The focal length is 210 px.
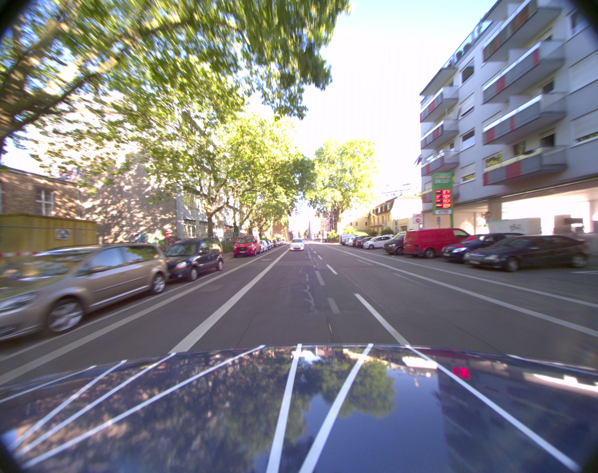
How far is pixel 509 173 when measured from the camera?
41.8ft

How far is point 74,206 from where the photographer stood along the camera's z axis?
22192 millimetres

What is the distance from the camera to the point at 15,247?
340 inches

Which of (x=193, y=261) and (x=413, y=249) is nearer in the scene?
(x=193, y=261)

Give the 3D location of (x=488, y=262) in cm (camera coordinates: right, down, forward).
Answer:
(776, 97, 865)

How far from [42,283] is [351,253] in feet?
59.0

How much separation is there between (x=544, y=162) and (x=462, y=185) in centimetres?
624

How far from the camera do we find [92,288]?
441 cm

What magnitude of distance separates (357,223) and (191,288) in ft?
225

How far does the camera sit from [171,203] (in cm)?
2290

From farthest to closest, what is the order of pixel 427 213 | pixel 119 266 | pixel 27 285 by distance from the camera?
1. pixel 427 213
2. pixel 119 266
3. pixel 27 285

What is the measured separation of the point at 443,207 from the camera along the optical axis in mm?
16409

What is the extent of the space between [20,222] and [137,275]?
7.81 metres

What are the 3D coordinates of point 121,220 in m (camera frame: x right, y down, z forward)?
(-19.55, -1.98, 23.00)

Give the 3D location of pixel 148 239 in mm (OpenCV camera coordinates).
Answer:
(-16550, 87, 22985)

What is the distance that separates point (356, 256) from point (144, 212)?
22816 millimetres

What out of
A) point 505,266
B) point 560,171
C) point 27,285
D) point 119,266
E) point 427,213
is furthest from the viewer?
point 427,213

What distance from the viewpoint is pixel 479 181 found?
16.6m

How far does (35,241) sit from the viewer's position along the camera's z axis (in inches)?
358

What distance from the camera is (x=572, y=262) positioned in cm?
841

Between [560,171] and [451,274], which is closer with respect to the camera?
[451,274]

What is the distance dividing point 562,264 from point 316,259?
11445mm

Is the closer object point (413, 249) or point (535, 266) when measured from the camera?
point (535, 266)
